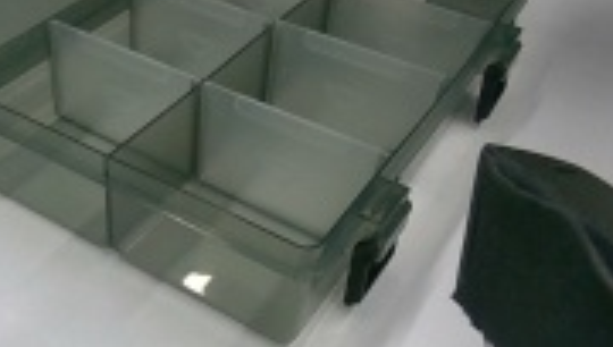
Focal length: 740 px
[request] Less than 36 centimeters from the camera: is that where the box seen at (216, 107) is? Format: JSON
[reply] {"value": true}
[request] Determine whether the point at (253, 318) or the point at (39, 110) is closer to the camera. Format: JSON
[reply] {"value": "point at (253, 318)"}
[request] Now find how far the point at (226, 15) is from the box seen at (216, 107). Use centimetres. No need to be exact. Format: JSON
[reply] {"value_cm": 6}
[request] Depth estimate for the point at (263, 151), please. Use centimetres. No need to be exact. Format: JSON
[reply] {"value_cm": 24}
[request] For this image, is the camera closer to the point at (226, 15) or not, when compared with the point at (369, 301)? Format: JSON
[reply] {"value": false}
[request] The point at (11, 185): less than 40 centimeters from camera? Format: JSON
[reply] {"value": true}
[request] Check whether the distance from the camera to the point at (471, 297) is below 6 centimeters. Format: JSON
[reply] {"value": false}
